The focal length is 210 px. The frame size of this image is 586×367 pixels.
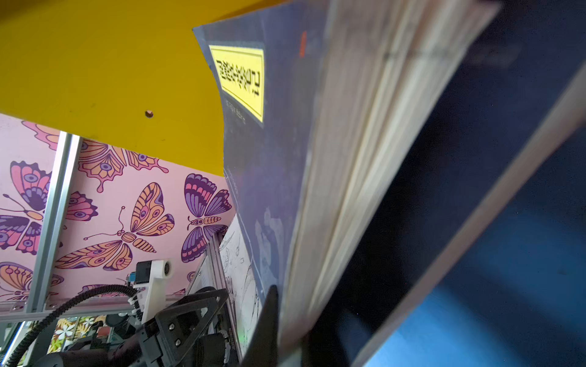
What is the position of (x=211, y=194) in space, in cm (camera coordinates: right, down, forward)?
(-23.3, 4.6, 63.7)

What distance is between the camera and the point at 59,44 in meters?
0.138

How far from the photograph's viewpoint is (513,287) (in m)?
0.082

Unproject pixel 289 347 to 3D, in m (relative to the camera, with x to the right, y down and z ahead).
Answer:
(0.001, 0.055, 0.071)

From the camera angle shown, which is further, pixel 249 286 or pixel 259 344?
pixel 249 286

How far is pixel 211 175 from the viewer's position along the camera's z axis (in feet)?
1.992

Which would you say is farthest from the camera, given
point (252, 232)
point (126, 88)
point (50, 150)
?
point (50, 150)

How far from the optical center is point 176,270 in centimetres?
71.3

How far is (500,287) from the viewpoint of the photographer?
8.5 cm

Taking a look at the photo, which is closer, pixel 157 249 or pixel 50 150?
pixel 50 150

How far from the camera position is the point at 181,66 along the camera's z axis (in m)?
0.172

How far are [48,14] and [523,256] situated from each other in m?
0.281

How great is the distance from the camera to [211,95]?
0.191 m

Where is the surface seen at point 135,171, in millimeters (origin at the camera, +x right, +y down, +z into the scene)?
(-381, -17, 516)

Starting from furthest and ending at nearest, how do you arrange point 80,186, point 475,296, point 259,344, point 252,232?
1. point 80,186
2. point 252,232
3. point 475,296
4. point 259,344

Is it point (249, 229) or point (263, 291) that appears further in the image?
point (249, 229)

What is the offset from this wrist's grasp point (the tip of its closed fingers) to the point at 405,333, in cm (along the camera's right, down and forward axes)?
(6.2, 2.4, 1.2)

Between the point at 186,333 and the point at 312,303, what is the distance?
32.5 cm

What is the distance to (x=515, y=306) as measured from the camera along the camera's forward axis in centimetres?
8.1

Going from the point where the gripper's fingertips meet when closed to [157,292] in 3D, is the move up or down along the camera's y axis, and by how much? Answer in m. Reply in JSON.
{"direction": "down", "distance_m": 0.118}

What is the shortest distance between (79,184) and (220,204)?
0.333 m

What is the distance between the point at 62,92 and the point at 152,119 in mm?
55

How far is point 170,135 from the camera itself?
0.192 m

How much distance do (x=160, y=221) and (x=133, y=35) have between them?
56.6cm

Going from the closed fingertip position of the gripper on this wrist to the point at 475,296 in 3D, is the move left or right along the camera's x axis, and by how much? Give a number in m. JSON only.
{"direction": "right", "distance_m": 0.083}

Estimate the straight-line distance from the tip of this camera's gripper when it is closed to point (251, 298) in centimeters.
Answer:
41.9

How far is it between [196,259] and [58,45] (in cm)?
70.5
